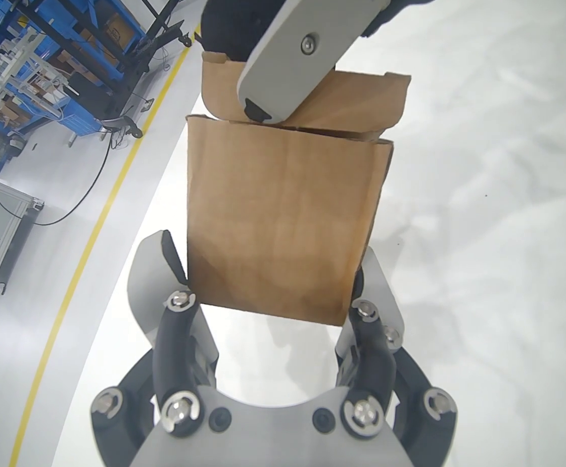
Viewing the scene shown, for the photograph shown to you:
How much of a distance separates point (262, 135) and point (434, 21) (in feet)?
1.088

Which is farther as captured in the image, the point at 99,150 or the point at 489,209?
the point at 99,150

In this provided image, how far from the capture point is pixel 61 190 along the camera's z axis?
218.6cm

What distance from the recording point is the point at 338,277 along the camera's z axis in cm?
10.7

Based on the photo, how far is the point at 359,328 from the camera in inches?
3.16

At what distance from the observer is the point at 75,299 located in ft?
4.637

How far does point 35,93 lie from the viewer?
2457mm

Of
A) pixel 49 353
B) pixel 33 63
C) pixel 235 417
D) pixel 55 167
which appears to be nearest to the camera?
pixel 235 417

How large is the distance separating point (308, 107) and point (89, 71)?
8.651ft

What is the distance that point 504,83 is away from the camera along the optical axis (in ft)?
0.709

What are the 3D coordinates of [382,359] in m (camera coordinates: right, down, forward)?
(0.030, 0.037, 0.070)

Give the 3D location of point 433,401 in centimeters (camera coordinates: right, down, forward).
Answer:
(4.6, 5.1, 6.9)

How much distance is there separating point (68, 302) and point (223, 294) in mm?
1941

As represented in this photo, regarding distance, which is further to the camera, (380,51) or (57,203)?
(57,203)

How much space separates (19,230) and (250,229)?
354.9 centimetres

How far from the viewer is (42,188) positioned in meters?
2.478

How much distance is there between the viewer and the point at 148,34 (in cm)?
248.1

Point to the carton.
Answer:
(279, 211)
